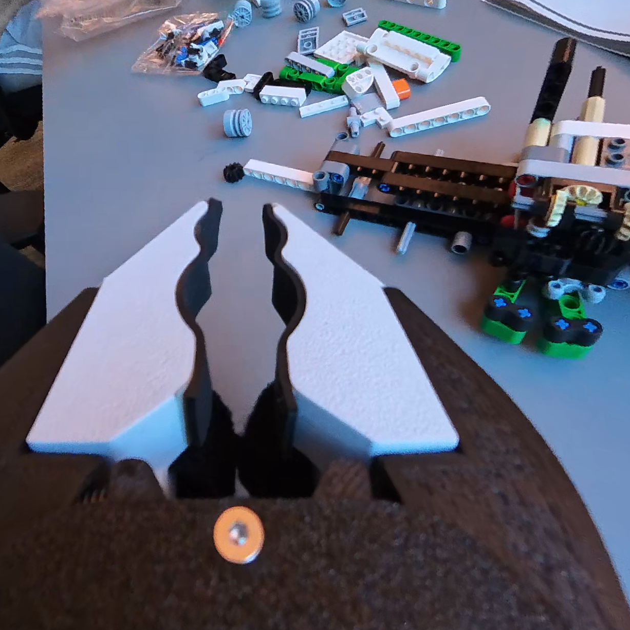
Depth reading at pixel (390, 248)?
1: 352 millimetres
2: 212 millimetres

2

Is pixel (316, 229) at a shallower depth than pixel (547, 37)?
1: Yes
2: No

1

Let me know the depth of pixel (181, 574).
1: 27 millimetres
2: 8 millimetres
3: 50 millimetres
4: 14 millimetres

3

How far does pixel (547, 37) sit from pixel (181, 574)?
1: 337 millimetres
2: 238 millimetres

1

Pixel (166, 506) further away than pixel (409, 25)?
1: Yes
2: No

2

Pixel (242, 315) is how far from the camera?
1: 206 millimetres
2: 801 millimetres
3: 406 millimetres
4: 105 millimetres

1

dist pixel (409, 25) to pixel (316, 229)?
1: 196 millimetres
2: 358 millimetres

1

What's the as-the-crow-flies distance from pixel (242, 315) to pixel (166, 506)?
1: 311 millimetres
2: 624 millimetres
3: 1252 millimetres
4: 155 millimetres

4

